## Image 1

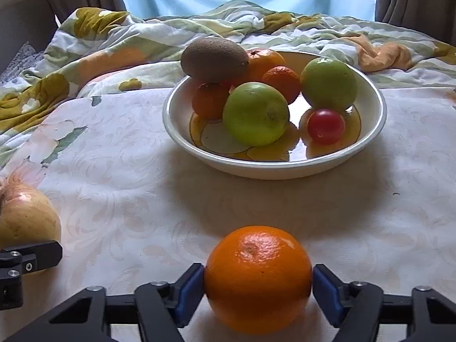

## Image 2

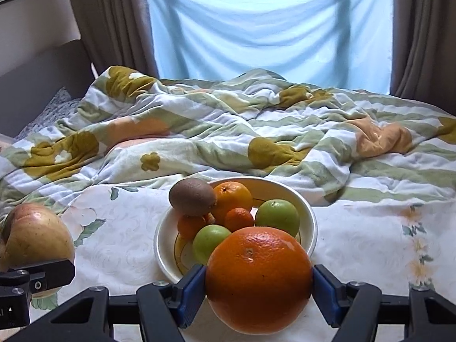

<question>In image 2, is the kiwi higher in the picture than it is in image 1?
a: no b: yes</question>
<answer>a</answer>
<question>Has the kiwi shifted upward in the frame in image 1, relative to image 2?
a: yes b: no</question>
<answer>a</answer>
